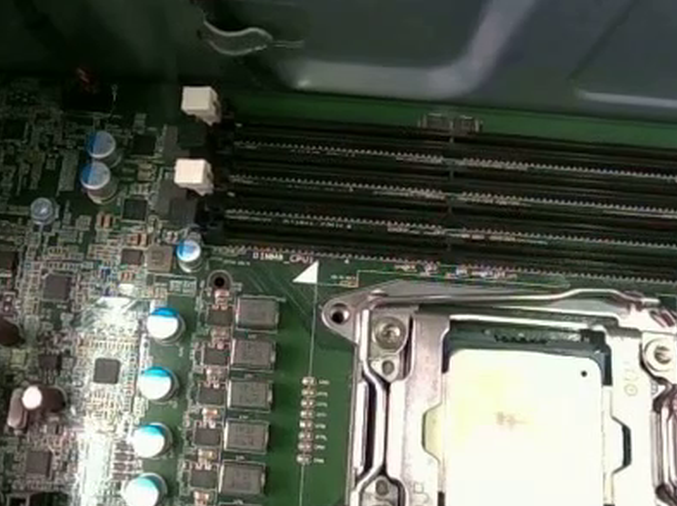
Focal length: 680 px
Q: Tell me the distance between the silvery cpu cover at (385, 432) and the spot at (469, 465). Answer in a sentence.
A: The actual distance between the silvery cpu cover at (385, 432) and the spot at (469, 465) is close to 2.1 centimetres.
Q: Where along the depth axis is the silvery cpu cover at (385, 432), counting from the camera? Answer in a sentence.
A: Along the camera's viewing axis, the silvery cpu cover at (385, 432) is 16.8 centimetres out.
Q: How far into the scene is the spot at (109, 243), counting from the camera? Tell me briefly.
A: The depth at the spot at (109, 243) is 17.9 centimetres.
